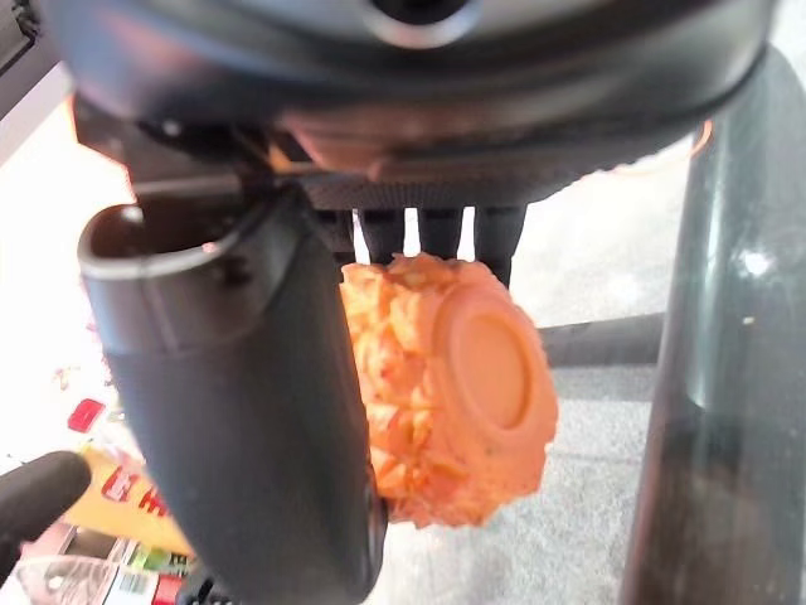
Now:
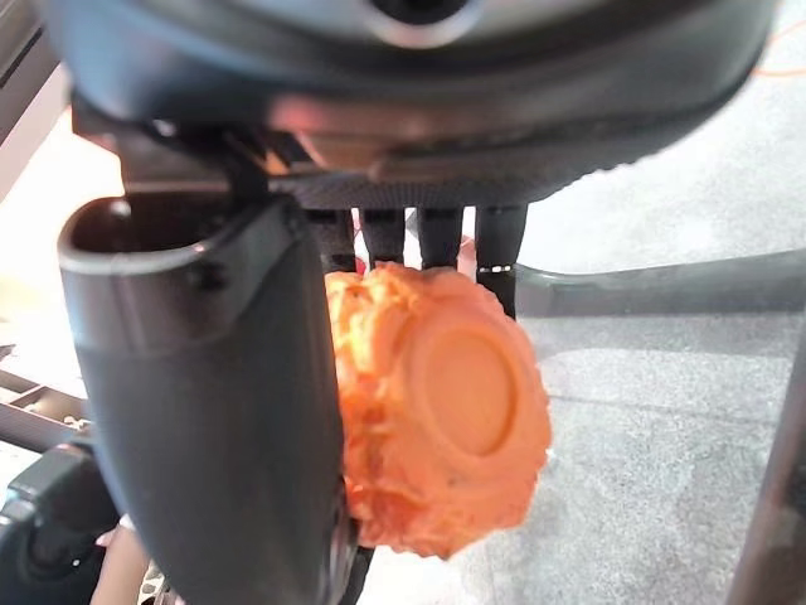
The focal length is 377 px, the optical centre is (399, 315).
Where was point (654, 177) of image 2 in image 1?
[570, 242]
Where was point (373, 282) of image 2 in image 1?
moved
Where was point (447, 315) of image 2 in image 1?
moved
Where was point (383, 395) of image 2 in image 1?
moved
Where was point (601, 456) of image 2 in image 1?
[540, 508]
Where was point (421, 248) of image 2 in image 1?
moved
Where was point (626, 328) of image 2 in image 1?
[555, 379]
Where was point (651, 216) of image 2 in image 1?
[570, 276]
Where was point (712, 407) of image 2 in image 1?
[632, 453]
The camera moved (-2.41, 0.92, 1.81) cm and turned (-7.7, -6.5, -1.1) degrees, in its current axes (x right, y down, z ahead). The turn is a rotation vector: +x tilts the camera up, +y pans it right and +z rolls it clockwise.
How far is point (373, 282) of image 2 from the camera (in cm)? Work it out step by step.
Match in image 1: it moved, so can't triangulate
Depth: about 11.3 cm
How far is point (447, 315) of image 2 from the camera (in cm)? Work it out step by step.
Match in image 1: it moved, so can't triangulate
Depth: about 10.6 cm
